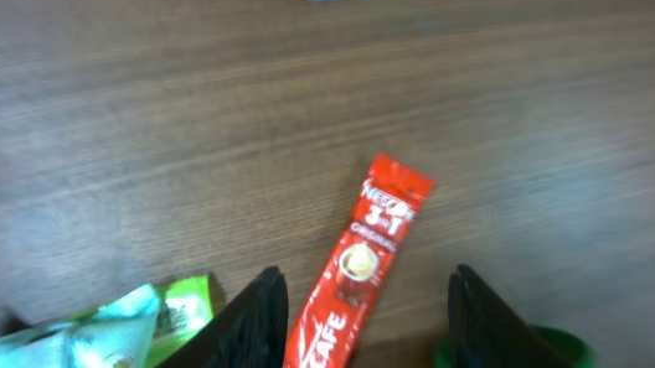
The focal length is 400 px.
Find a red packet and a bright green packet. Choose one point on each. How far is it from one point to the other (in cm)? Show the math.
Red packet: at (396, 188), depth ≈ 20.5 cm
Bright green packet: at (186, 305), depth ≈ 17.9 cm
Gap in the image plane ≈ 10.7 cm
Depth gap = 20.5 - 17.9 = 2.6 cm
Straight-line distance = √(gap in the image plane² + depth gap²) = √(10.7² + 2.6²) = 11.0 cm
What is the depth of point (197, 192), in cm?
19.7
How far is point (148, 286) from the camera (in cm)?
17.3
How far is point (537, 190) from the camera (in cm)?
23.4
